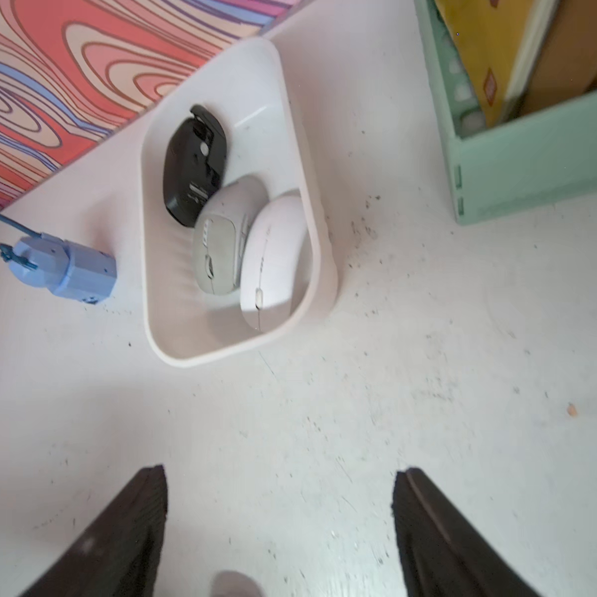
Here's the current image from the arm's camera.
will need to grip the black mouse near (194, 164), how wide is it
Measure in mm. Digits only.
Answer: 56
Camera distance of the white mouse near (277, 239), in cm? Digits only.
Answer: 27.0
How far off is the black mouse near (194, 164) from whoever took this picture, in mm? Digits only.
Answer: 324
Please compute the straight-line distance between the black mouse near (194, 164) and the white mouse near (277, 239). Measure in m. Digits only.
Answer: 0.125
